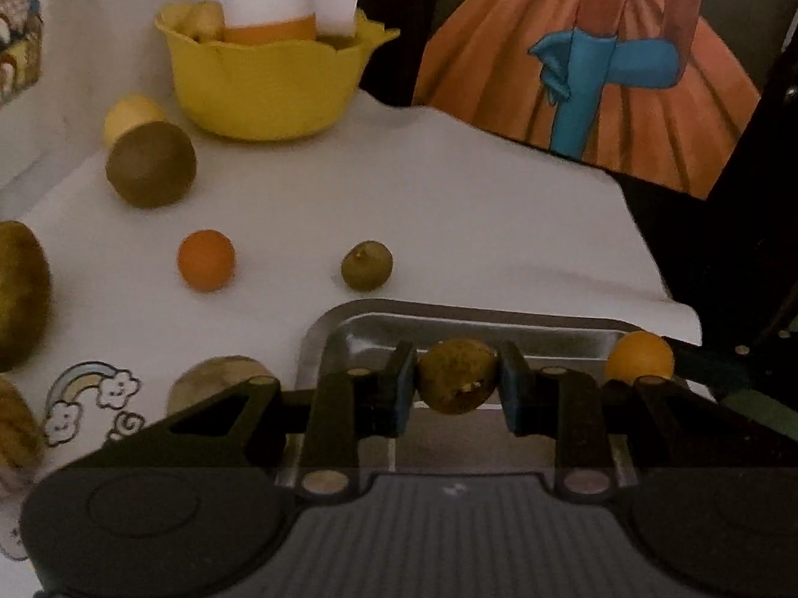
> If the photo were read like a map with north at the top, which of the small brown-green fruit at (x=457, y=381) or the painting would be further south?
the small brown-green fruit
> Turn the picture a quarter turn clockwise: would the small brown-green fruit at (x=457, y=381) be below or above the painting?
above
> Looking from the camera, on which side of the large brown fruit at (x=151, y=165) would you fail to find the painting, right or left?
left
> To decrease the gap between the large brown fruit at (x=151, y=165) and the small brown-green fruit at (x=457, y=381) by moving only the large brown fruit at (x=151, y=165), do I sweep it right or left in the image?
right
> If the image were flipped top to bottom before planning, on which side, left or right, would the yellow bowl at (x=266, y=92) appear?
left
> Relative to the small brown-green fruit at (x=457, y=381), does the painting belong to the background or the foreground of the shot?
the background
